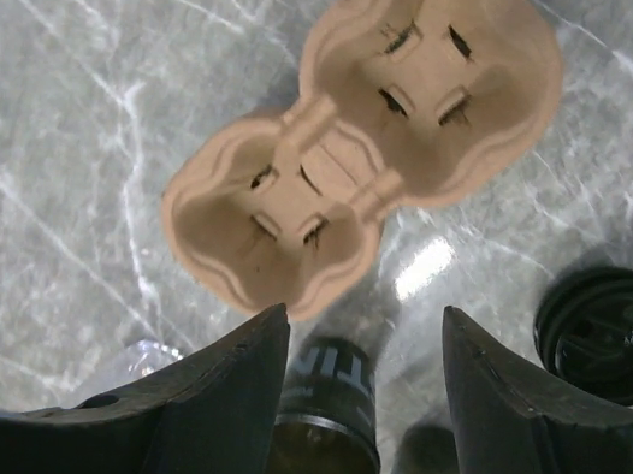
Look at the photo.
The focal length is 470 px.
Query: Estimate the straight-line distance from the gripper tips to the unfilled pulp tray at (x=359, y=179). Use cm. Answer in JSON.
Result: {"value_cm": 10.2}
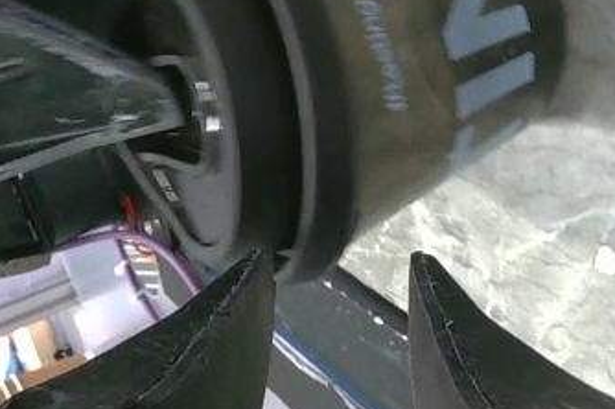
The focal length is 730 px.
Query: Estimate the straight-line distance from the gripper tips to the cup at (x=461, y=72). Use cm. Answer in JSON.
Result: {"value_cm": 5.5}
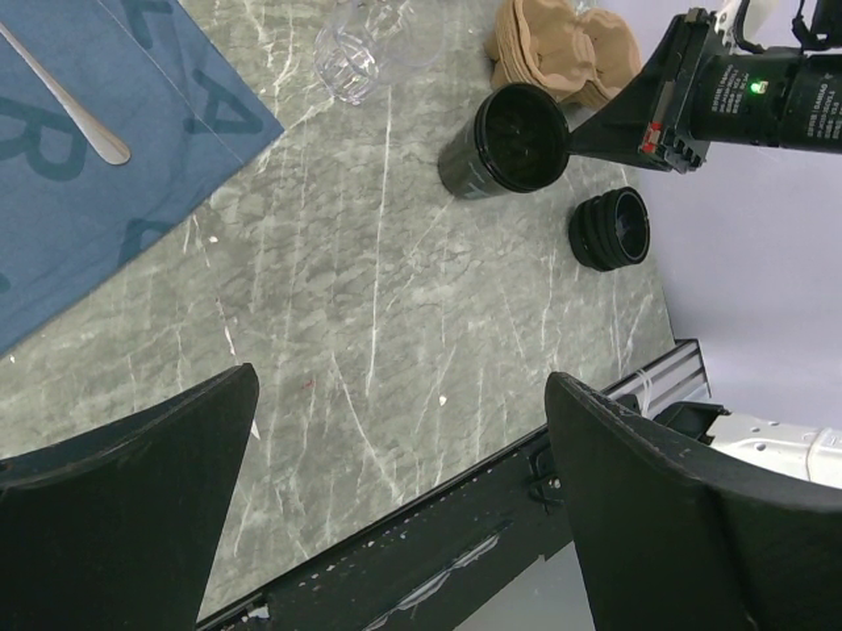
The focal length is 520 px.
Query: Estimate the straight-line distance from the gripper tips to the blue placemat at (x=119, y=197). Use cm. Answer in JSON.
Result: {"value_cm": 29.0}
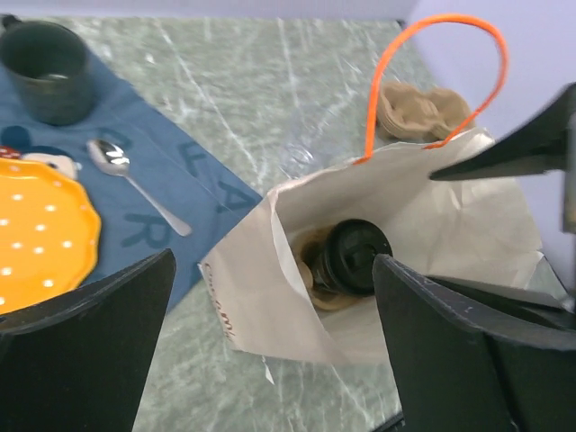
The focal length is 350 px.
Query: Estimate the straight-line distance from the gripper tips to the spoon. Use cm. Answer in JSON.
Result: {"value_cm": 37.6}
